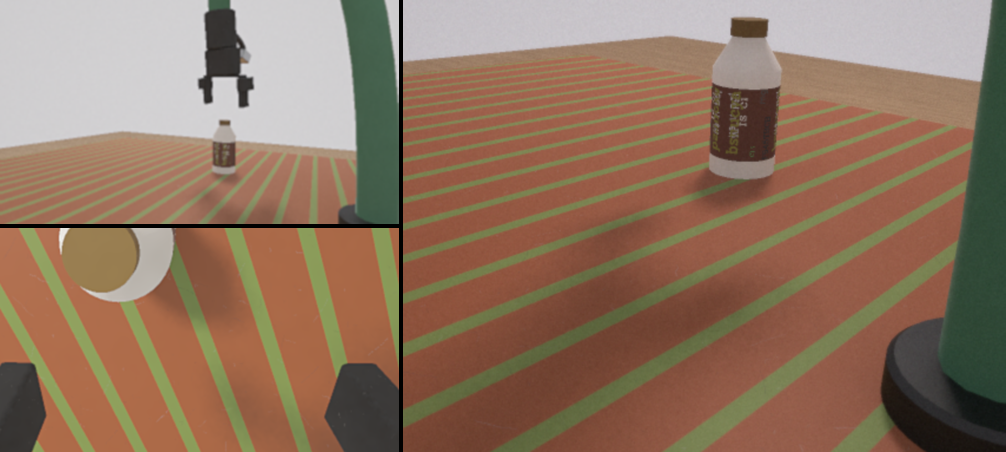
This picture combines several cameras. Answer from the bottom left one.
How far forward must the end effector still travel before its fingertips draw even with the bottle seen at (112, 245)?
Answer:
4.5 cm ahead.
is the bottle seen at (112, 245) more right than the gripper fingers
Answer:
no
